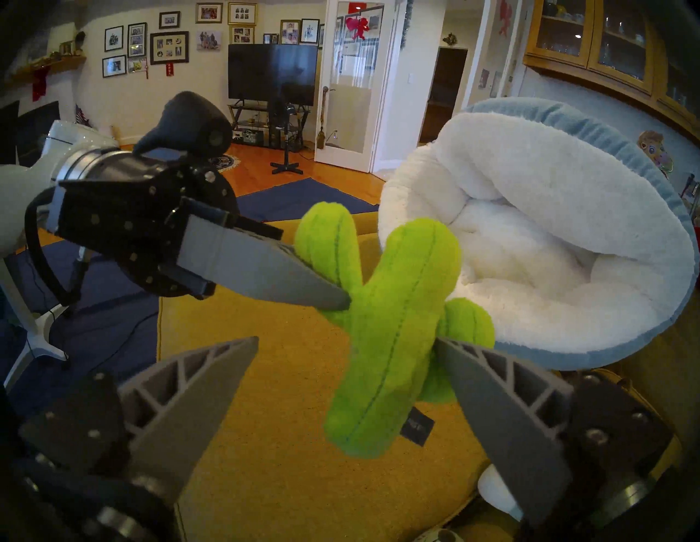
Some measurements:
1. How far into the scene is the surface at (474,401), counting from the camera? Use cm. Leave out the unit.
8.1
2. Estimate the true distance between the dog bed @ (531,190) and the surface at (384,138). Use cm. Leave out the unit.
334.4
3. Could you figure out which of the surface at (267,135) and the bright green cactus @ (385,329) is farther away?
surface at (267,135)
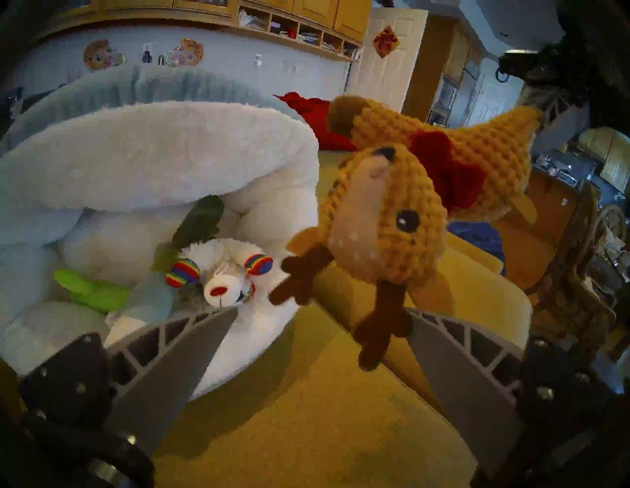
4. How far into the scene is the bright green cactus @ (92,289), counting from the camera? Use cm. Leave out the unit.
24.0
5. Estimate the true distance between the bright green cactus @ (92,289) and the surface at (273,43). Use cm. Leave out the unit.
234.0
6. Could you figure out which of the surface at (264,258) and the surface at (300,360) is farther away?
surface at (300,360)
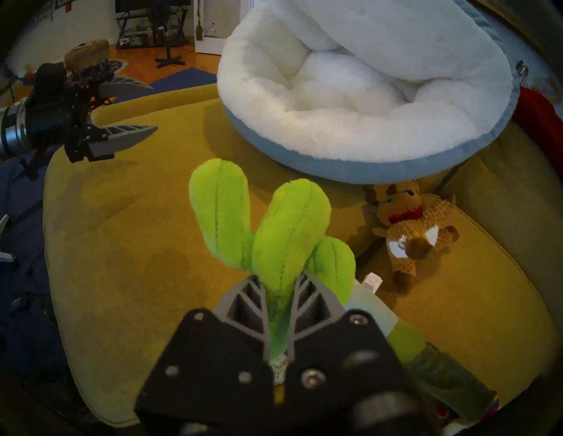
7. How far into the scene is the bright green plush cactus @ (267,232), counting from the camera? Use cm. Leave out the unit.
10.3
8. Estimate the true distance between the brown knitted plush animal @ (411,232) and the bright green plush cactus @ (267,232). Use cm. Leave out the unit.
23.1
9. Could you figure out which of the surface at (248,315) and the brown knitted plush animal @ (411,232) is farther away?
brown knitted plush animal @ (411,232)
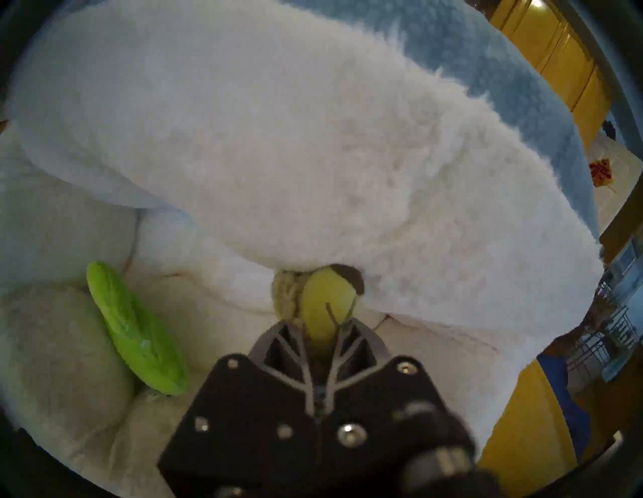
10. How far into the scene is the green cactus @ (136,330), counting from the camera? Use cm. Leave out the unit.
15.0
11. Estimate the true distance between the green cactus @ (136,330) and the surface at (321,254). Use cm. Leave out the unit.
14.8
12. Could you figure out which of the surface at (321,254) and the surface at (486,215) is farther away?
surface at (321,254)
